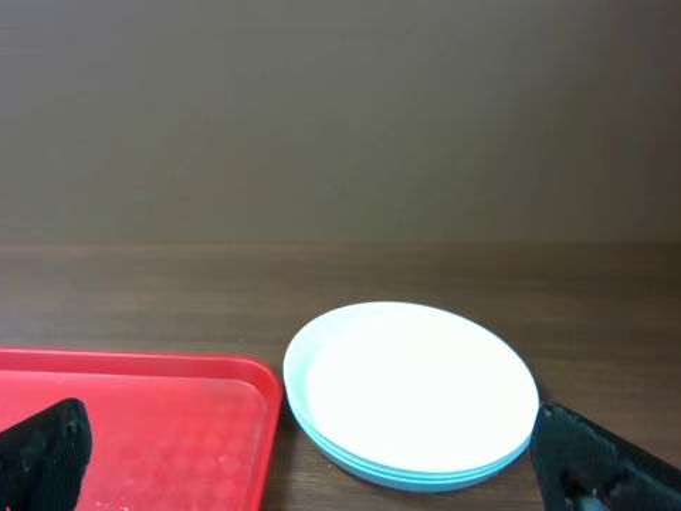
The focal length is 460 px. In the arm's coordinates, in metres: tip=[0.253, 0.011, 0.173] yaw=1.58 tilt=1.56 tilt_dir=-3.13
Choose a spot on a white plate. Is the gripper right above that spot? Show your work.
White plate: pixel (410, 385)
Going straight down, the gripper lands: below the image
Error right in the image ≈ 0.071 m
Error up in the image ≈ 0.214 m
Image right, in the arm's axes = (cos(yaw), sin(yaw)) = (cos(1.58), sin(1.58)) = (-0.009, 1.000)
Image up, in the arm's axes = (-sin(yaw), cos(yaw)) = (-1.000, -0.009)
Move = error right · image right + error up · image up = 0.071 · (-0.009, 1.000) + 0.214 · (-1.000, -0.009) = (-0.215, 0.069) m
New position = tip + move = (0.253, 0.011) + (-0.215, 0.069) = (0.038, 0.080) m
Distance to move = √((-0.215)² + 0.069²) = 0.226 m
Lined up (within 0.02 m)? 0.226 ≥ 0.02, so no
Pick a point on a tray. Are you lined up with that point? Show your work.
Tray: pixel (183, 409)
Going straight down, the gripper lands: below the image
Error right in the image ≈ -0.106 m
Error up in the image ≈ 0.196 m
Image right, in the arm's axes = (cos(yaw), sin(yaw)) = (cos(1.58), sin(1.58)) = (-0.009, 1.000)
Image up, in the arm's axes = (-sin(yaw), cos(yaw)) = (-1.000, -0.009)
Move = error right · image right + error up · image up = -0.106 · (-0.009, 1.000) + 0.196 · (-1.000, -0.009) = (-0.195, -0.108) m
New position = tip + move = (0.253, 0.011) + (-0.195, -0.108) = (0.058, -0.097) m
Distance to move = √((-0.195)² + (-0.108)²) = 0.223 m
Lined up (within 0.02 m)? 0.223 ≥ 0.02, so no
